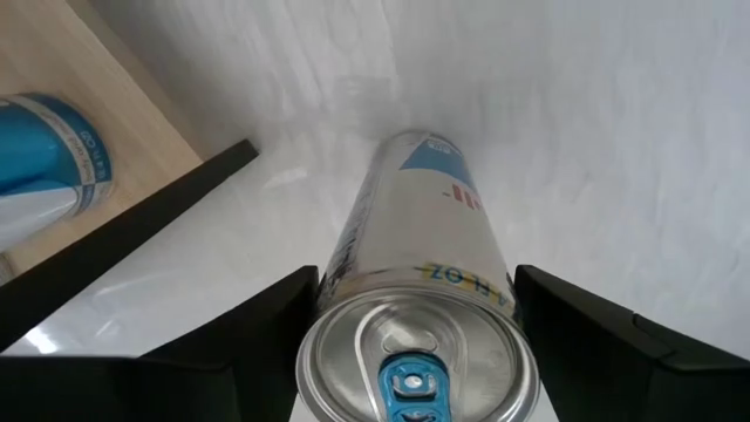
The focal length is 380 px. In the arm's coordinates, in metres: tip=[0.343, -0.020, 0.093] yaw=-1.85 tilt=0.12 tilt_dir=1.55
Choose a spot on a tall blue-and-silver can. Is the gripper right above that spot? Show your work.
Tall blue-and-silver can: at (413, 292)
Going straight down, the gripper lands at: (413, 280)
Error right in the picture: about 0.000 m
Error up in the picture: about 0.017 m, after correcting for the viewing angle (in raw pixels, the point is below the landing spot)
Picture right, in the arm's axes = (cos(yaw), sin(yaw)) = (cos(-1.85), sin(-1.85)) = (-0.276, -0.961)
Picture up, in the arm's axes = (-sin(yaw), cos(yaw)) = (0.961, -0.276)
Move = error right * picture right + error up * picture up = 0.000 * (-0.276, -0.961) + 0.017 * (0.961, -0.276) = (0.016, -0.005) m
Goal = tip + move = (0.343, -0.020) + (0.016, -0.005) = (0.359, -0.025) m
Distance to move = sqrt(0.016^2 + (-0.005)^2) = 0.017 m
Lined up (within 0.02 m)? 0.017 < 0.02, so yes
